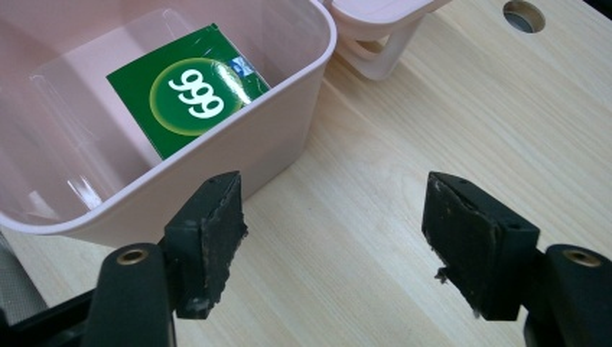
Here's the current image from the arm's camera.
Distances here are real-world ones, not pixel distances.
### Measure how far point x=524, y=177 and point x=16, y=35 are from each other. No need to be exact.
43 cm.

### Measure how far point x=500, y=117 and point x=65, y=289 are from each other. No need to be exact.
38 cm.

### Measure how far point x=31, y=239 and point x=455, y=253 are from each other. No need to be exact.
27 cm.

### Which has the larger distance to the camera, point x=591, y=119 or point x=16, y=35?
Point x=591, y=119.

